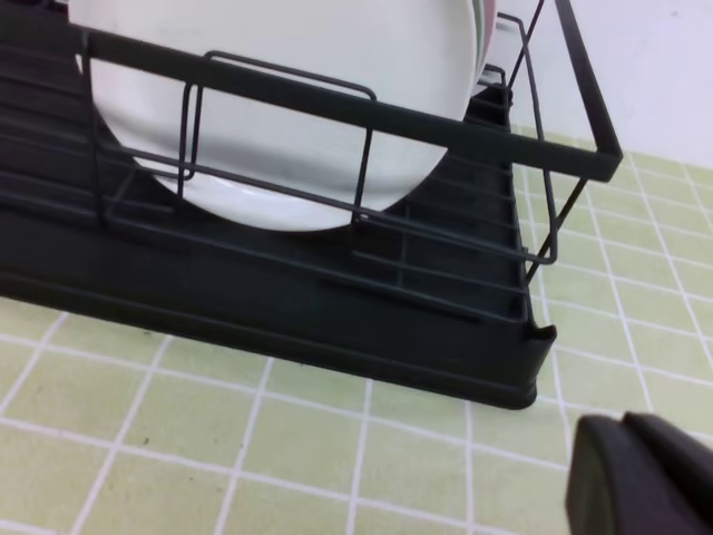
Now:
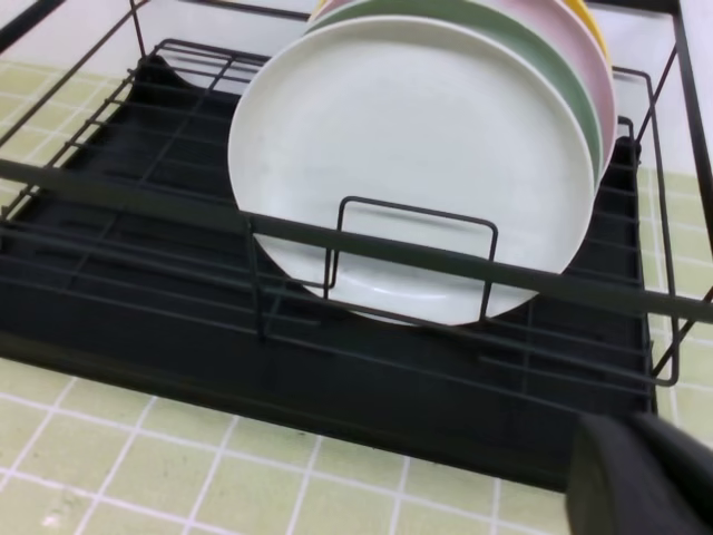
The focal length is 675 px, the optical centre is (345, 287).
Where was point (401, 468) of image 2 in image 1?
[263, 367]
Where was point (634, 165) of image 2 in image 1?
[506, 105]
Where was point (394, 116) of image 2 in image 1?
out of view
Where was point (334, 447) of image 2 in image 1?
[186, 346]
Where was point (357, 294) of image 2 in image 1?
[220, 193]
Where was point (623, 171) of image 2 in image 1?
[495, 109]
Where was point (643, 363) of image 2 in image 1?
[518, 273]
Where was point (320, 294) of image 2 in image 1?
[176, 188]
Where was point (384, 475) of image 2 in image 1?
[244, 373]
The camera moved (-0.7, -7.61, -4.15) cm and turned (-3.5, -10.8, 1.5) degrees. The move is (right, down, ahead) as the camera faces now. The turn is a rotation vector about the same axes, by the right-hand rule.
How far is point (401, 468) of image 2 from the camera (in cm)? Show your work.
Same point in image 1: (263, 367)
Lens distortion: small
Corrected for the turn = (263, 367) rotated by (3.5, 10.8, -1.5) degrees = (392, 325)
Parallax in y = 325 - 468 = -143 px
Pixels from centre = 325 - 287 = 38 px
Depth = (focal length * move down - pixels from centre * move ahead) / parallax = (675 * (-7.61) - 38 * (-4.15)) / (-143) = (-5136.75 - (-157.7)) / (-143) = -4979.05 / (-143) = 34.8 cm
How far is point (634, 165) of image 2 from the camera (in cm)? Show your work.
Same point in image 1: (506, 105)
Lens distortion: small
Corrected for the turn = (506, 105) rotated by (3.5, 10.8, -1.5) degrees = (647, 40)
Parallax in y = 40 - 165 = -125 px
Pixels from centre = 40 - 287 = -247 px
Depth = (focal length * move down - pixels from centre * move ahead) / parallax = (675 * (-7.61) - (-247) * (-4.15)) / (-125) = (-5136.75 - 1025.05) / (-125) = -6161.8 / (-125) = 49.3 cm
